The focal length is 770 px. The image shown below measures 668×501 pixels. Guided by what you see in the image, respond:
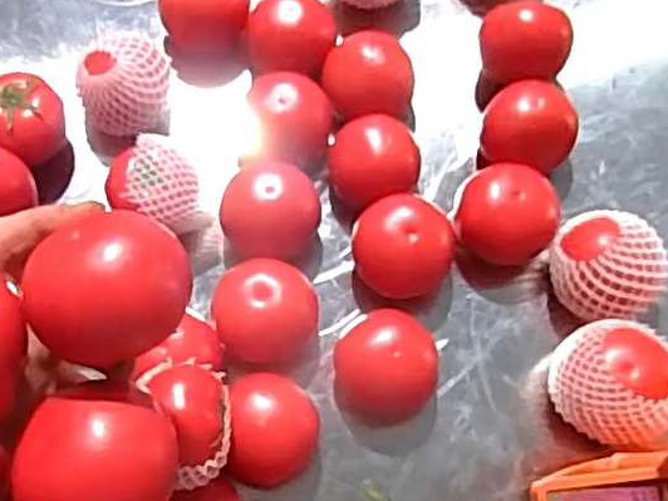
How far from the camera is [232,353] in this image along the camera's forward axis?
50.8cm

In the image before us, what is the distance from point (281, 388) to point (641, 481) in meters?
0.211

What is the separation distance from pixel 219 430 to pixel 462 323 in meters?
0.203

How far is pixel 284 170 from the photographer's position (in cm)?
53.2

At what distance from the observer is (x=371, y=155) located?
1.841 ft

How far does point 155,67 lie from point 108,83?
36 millimetres

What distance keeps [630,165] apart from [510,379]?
19.2cm

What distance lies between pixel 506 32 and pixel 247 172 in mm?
216

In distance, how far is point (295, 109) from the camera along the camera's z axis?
553 millimetres

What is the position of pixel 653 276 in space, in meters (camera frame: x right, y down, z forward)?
(0.203, 0.018, 0.514)

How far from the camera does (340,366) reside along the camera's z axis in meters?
0.500

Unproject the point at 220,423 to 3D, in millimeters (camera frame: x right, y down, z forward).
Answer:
(-64, 97, 421)

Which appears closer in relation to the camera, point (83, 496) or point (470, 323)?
point (83, 496)

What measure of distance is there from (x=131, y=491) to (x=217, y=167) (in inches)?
15.17

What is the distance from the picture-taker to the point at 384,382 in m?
0.489

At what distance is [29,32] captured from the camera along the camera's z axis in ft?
2.016

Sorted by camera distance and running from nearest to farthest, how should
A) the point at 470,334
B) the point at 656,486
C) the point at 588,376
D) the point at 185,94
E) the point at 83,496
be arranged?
1. the point at 83,496
2. the point at 656,486
3. the point at 588,376
4. the point at 470,334
5. the point at 185,94

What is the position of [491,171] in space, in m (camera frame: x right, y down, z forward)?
(0.108, -0.054, 0.551)

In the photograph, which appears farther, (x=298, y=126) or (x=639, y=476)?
(x=298, y=126)

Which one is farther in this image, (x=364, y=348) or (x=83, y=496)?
(x=364, y=348)

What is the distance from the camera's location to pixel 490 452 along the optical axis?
0.513 m

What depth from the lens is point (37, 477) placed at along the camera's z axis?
295mm

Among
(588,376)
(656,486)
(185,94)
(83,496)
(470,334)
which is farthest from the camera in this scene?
(185,94)
